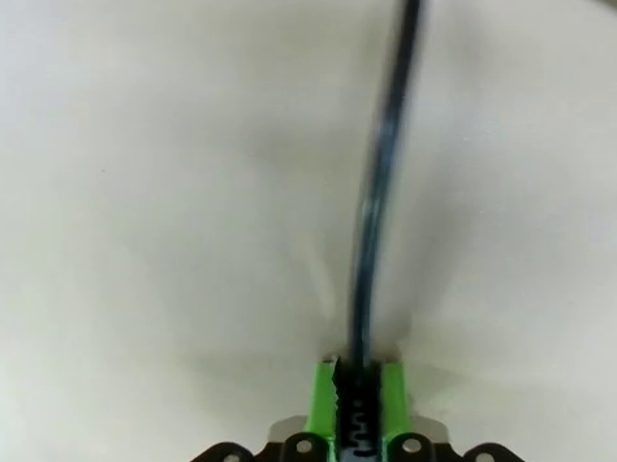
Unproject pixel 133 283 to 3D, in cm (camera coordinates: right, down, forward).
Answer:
(-6.0, 1.7, 15.4)

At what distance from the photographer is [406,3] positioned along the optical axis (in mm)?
118

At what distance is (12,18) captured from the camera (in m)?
0.133

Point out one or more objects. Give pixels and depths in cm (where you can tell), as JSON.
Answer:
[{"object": "cable", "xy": [378, 189]}, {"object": "table", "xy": [119, 201], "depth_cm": 14.6}]

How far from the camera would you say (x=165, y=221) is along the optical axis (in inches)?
5.76

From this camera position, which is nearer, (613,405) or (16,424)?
(613,405)

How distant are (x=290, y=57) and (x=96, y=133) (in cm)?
6.7

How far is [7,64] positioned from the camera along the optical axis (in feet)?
0.451

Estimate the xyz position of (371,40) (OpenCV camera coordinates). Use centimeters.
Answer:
(1.7, -5.3, 12.4)

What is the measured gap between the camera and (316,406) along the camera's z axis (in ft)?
0.382

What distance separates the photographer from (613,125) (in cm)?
12.0

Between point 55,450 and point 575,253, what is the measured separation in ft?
0.773

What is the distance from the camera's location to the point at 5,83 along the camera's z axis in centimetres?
14.0

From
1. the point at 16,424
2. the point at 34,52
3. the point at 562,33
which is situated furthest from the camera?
the point at 16,424

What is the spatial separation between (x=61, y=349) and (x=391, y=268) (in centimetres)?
13.2

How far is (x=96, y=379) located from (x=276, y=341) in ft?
0.259

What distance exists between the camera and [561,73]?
0.118 meters

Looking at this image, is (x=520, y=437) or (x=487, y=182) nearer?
(x=487, y=182)
